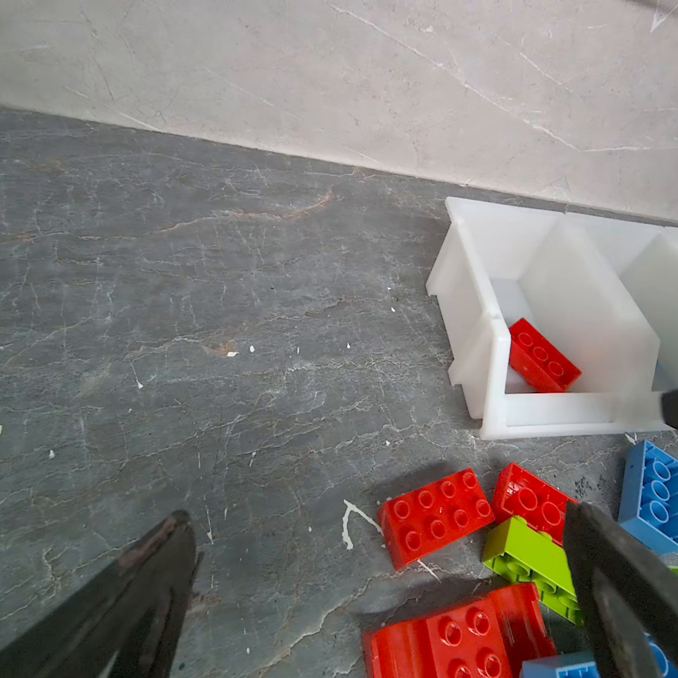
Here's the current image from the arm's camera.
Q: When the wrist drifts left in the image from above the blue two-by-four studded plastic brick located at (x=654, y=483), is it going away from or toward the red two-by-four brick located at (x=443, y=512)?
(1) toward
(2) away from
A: (1)
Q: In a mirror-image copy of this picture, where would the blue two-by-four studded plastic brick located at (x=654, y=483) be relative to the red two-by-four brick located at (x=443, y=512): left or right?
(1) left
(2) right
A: (1)
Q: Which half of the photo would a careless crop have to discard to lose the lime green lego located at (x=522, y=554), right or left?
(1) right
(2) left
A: (1)
